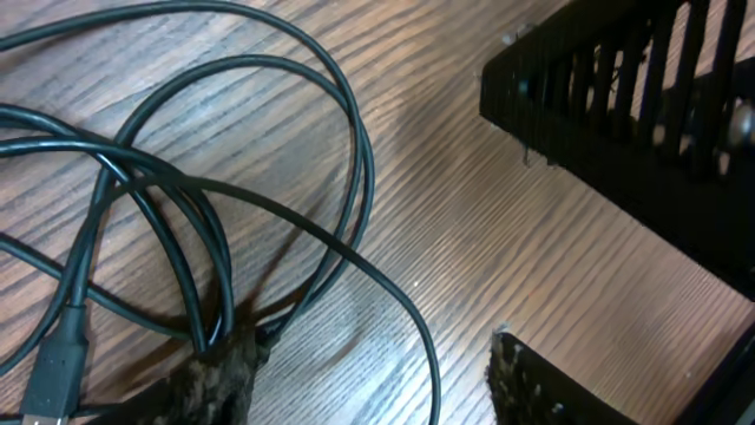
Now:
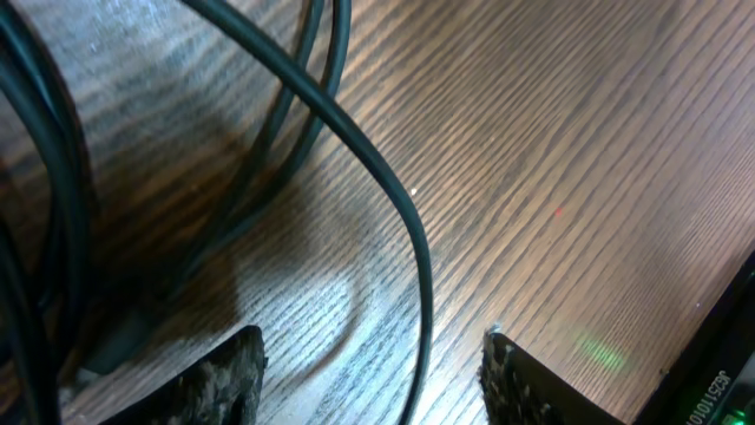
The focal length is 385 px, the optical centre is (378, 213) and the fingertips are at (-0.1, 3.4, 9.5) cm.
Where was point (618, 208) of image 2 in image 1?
[589, 290]
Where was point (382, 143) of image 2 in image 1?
[394, 255]
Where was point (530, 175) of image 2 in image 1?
[505, 269]
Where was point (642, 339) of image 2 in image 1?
[627, 403]
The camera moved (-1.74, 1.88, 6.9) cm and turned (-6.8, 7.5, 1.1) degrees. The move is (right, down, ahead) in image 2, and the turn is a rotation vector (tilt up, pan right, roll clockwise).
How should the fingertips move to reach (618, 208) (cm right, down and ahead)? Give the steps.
In image 1: (589, 290)
Lens distortion: small
With the camera's turn undone = (589, 290) rotated by (6.8, -7.5, -1.1) degrees = (526, 237)
Disparity in x = 526 − 618 = -92 px
Pixels from centre = 526 − 378 = 148 px
Depth = (focal length × move right − pixels from centre × move ahead) / disparity = (385 × (-1.74) − 148 × 6.9) / (-92) = (-669.9 − 1021.2) / (-92) = -1691.1 / (-92) = 18.4 cm
Right of the camera = (x − centre x) × depth / focal length = (618 − 378) × 18.4 / 385 = 11.5 cm
Down from the camera = (y − centre y) × depth / focal length = (208 − 213) × 18.4 / 385 = -0.2 cm
Offset = (right, down, depth) − fingertips = (11.5, -0.2, 18.4) − (-0.1, 3.4, 9.5) = (11.6, -3.6, 8.9) cm
Would the fingertips close on that exact spot? no
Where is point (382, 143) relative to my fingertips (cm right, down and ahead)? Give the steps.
In image 1: (394, 255)
Lens distortion: small
With the camera's turn undone = (394, 255) rotated by (6.8, -7.5, -1.1) degrees = (344, 209)
Disparity in y = 209 − 143 = 66 px
Pixels from centre = 209 − 213 = -4 px
Depth = (focal length × move down − pixels from centre × move ahead) / disparity = (385 × 1.88 − (-4) × 6.9) / 66 = (723.8 − (-27.6)) / 66 = 751.4 / 66 = 11.4 cm
Right of the camera = (x − centre x) × depth / focal length = (382 − 378) × 11.4 / 385 = 0.1 cm
Down from the camera = (y − centre y) × depth / focal length = (143 − 213) × 11.4 / 385 = -2.1 cm
Offset = (right, down, depth) − fingertips = (0.1, -2.1, 11.4) − (-0.1, 3.4, 9.5) = (0.2, -5.5, 1.9) cm
Would the fingertips close on that exact spot? no
